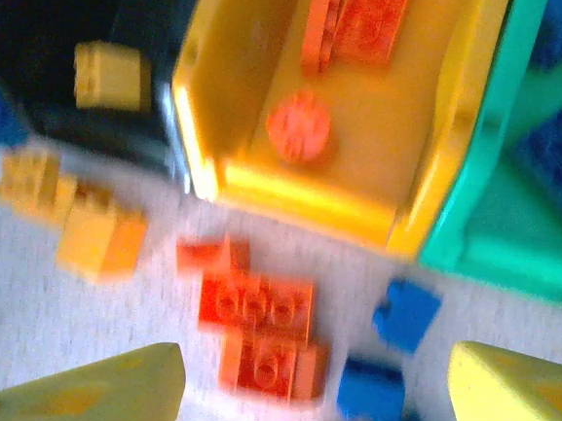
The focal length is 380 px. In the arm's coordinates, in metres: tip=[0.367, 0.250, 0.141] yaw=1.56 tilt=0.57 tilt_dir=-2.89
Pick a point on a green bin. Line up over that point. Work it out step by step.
Green bin: at (503, 264)
Spot straight below the gripper: (351, 299)
Gap right in the image: about 0.070 m
Gap up in the image: about 0.021 m
Image right, in the arm's axes = (cos(yaw), sin(yaw)) = (cos(1.56), sin(1.56)) = (0.011, 1.000)
Image up, in the arm's axes = (-sin(yaw), cos(yaw)) = (-1.000, 0.011)
Move = gap right * image right + gap up * image up = 0.070 * (0.011, 1.000) + 0.021 * (-1.000, 0.011) = (-0.020, 0.070) m
New position = tip + move = (0.367, 0.250) + (-0.020, 0.070) = (0.347, 0.320) m
Length of the move = sqrt((-0.020)^2 + 0.070^2) = 0.073 m
Lined up already (within 0.02 m)? 0.073 >= 0.02, so no
